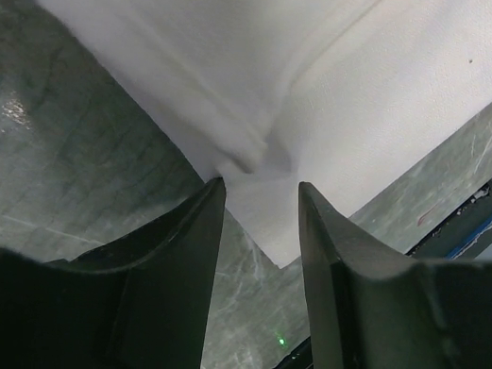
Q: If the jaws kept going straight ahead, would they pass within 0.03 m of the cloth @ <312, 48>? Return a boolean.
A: false
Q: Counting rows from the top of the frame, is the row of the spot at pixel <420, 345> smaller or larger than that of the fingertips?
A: larger
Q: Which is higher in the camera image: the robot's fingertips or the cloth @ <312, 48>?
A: the cloth @ <312, 48>
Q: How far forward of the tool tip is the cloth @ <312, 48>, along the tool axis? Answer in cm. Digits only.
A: 3.5
